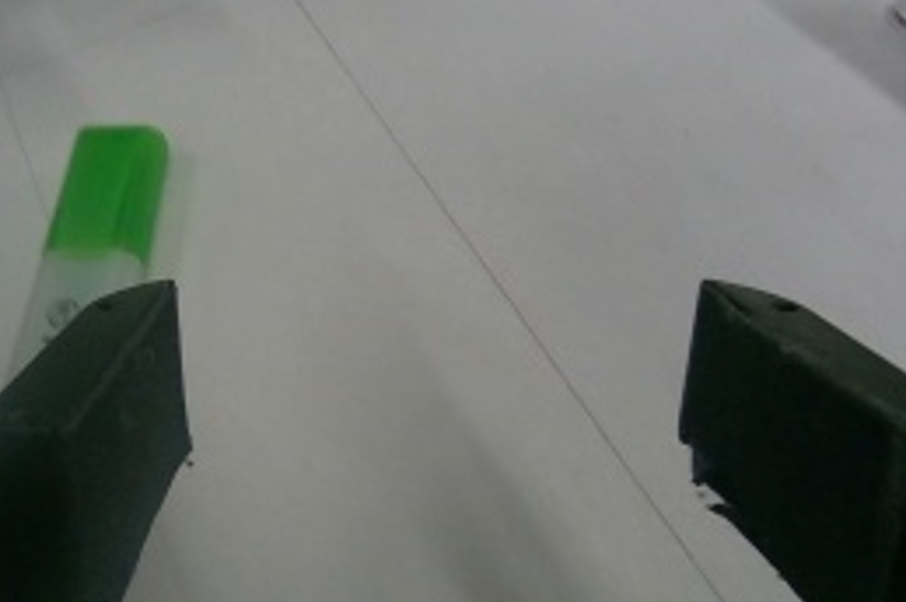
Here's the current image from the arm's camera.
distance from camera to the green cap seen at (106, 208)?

Close to 18.1 cm.

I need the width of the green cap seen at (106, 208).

Around 2.3 cm across.

